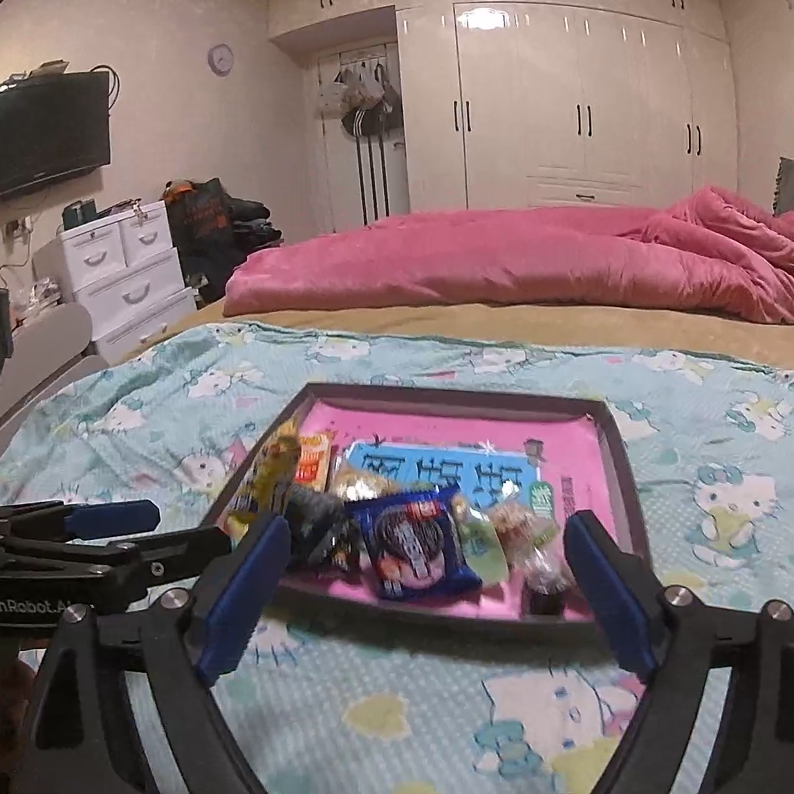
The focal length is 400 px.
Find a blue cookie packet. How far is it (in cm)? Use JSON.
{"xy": [410, 534], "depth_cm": 22.7}
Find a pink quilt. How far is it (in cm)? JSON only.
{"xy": [710, 252], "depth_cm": 71.6}
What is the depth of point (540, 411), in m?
0.375
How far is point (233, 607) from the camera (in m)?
0.073
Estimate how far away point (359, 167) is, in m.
2.898
